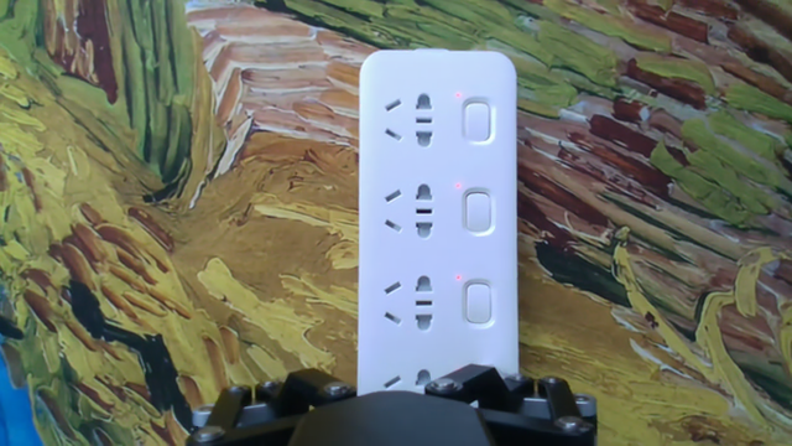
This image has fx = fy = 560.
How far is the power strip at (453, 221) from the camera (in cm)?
25.8
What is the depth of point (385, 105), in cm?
25.7
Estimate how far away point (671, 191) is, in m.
0.29
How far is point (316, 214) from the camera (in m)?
0.28
